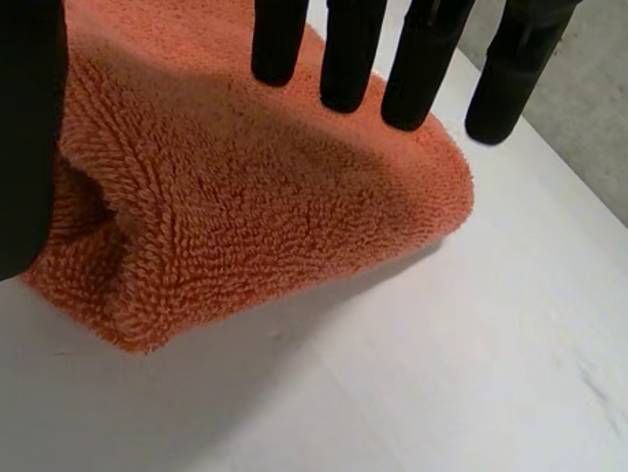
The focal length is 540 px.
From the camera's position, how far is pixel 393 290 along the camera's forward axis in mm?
216

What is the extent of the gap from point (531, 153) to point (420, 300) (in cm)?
35.2

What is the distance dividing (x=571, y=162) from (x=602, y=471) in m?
0.455

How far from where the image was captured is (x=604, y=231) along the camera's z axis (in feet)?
1.664

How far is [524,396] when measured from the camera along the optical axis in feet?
0.765

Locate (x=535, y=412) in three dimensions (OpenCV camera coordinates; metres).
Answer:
(0.092, 0.074, 0.230)

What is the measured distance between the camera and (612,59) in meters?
0.578

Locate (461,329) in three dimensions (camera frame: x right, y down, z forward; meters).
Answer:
(0.062, 0.039, 0.232)

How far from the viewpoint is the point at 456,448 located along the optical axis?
0.184 metres

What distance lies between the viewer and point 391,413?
0.176 metres

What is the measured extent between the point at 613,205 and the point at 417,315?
0.487 metres

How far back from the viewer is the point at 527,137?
55.5cm

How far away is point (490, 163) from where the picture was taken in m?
0.408

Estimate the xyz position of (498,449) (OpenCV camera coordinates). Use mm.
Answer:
(66, 77, 198)

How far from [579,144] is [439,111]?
27.5cm

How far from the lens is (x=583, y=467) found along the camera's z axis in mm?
227

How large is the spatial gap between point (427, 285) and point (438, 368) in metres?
0.041

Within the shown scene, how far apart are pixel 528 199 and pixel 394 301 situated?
24.2 centimetres
